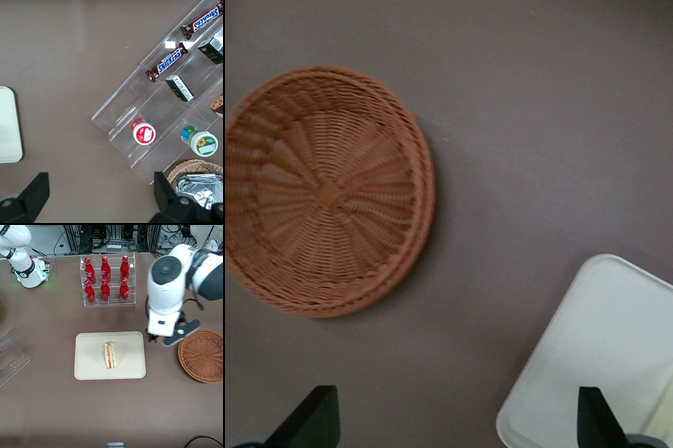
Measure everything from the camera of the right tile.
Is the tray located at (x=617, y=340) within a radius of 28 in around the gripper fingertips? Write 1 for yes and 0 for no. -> 1
